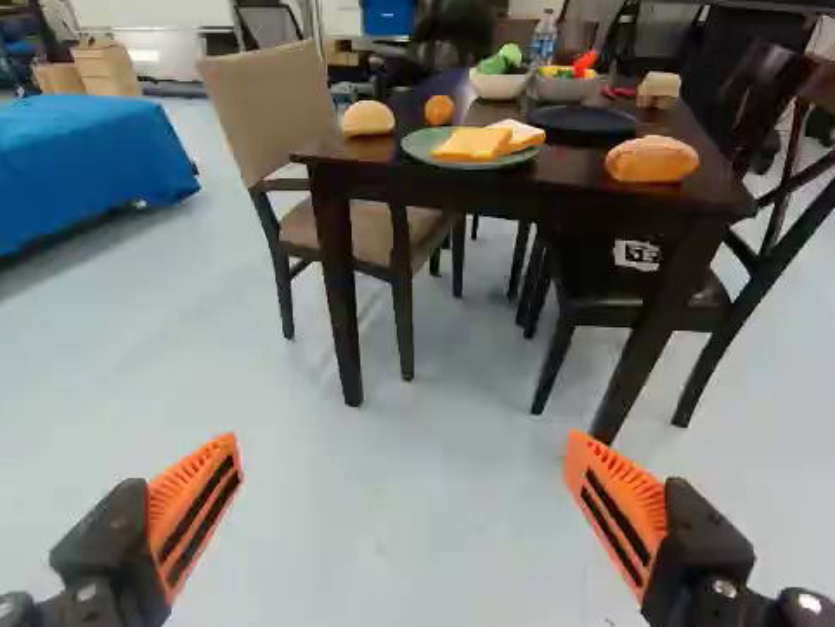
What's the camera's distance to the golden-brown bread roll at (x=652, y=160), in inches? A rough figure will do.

around 24 in

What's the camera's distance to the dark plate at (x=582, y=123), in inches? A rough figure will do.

around 35 in

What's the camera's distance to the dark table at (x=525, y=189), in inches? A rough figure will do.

around 26 in

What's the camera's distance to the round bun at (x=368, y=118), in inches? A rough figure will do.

around 32 in

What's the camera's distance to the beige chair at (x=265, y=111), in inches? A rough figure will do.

around 42 in

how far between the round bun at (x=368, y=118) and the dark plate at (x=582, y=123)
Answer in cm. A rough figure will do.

around 47 cm

